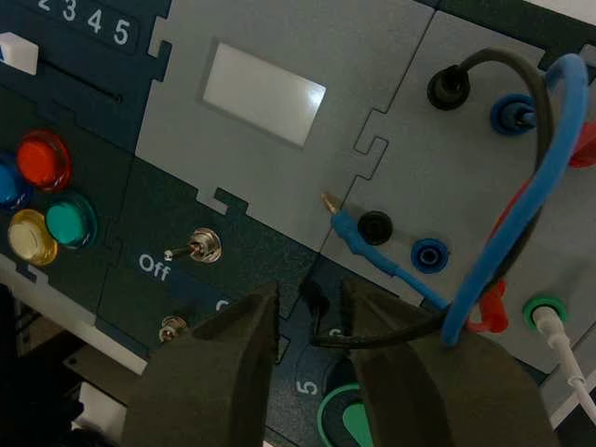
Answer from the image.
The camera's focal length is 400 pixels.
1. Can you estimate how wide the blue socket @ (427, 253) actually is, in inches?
About 0.5 inches.
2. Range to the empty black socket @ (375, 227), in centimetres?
Close to 15.8 centimetres.
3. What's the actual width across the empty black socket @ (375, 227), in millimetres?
roughly 14 millimetres
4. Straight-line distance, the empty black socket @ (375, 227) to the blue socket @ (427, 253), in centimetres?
approx 2.3 centimetres
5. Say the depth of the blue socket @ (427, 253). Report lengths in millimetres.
Maybe 155 millimetres.
